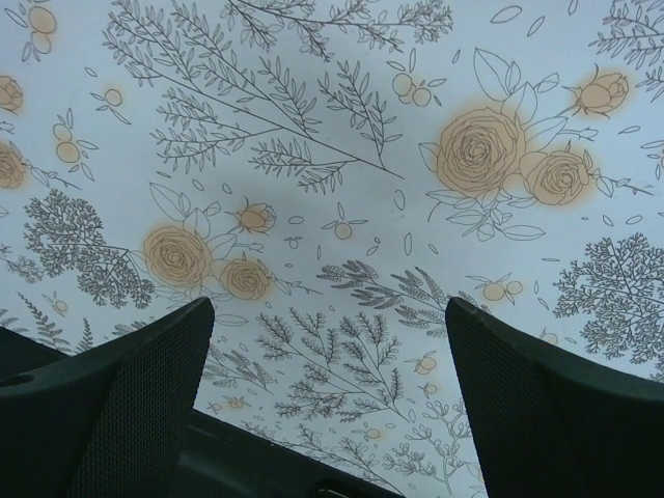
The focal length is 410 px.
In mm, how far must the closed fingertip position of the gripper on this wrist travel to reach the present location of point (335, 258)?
76

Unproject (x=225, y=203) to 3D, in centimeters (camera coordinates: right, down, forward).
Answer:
(-5.7, -2.6, 21.7)

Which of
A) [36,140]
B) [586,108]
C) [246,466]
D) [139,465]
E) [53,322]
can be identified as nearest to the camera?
[139,465]

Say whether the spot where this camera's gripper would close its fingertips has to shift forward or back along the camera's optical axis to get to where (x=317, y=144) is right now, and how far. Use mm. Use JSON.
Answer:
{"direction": "forward", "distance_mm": 50}

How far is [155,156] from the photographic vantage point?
20.9 cm

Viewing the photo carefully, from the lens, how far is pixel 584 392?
67 millimetres

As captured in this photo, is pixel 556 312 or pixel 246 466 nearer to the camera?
pixel 556 312

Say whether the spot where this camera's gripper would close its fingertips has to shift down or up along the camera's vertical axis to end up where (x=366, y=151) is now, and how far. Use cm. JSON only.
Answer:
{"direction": "up", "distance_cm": 6.8}

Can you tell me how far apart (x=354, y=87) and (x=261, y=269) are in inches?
4.25

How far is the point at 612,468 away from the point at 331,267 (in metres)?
0.172

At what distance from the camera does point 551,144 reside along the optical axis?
0.618ft

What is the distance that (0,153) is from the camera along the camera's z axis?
0.711 ft

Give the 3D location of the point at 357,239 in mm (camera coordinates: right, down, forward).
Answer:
(13, -8, 218)

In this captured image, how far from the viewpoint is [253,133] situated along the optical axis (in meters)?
0.200

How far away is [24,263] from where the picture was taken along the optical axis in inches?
9.65

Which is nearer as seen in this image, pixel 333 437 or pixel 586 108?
pixel 586 108

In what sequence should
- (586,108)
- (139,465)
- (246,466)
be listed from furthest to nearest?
(246,466) > (586,108) > (139,465)

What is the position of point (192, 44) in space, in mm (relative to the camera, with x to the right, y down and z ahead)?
(-64, -96, 185)

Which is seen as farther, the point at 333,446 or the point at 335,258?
the point at 333,446

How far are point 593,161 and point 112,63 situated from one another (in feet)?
0.763

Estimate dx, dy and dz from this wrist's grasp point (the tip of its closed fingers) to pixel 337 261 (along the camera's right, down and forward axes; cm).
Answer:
(0.4, -1.5, 7.5)

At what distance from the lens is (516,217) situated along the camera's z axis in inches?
8.04

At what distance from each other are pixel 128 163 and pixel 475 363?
0.193m

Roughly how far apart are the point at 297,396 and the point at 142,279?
0.123m

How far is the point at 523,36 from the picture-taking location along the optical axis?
17.1cm

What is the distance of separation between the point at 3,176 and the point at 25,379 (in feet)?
0.666

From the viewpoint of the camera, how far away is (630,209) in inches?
7.75
